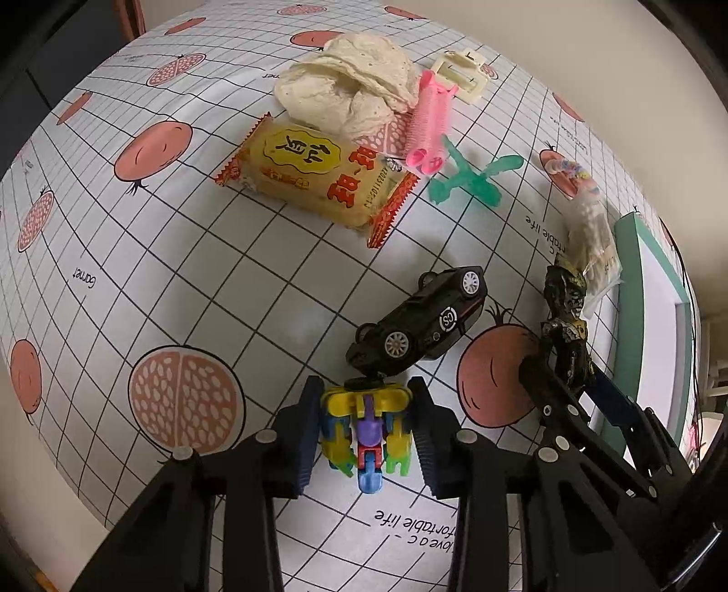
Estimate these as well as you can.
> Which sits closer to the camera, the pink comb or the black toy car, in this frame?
the black toy car
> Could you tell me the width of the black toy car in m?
0.029 meters
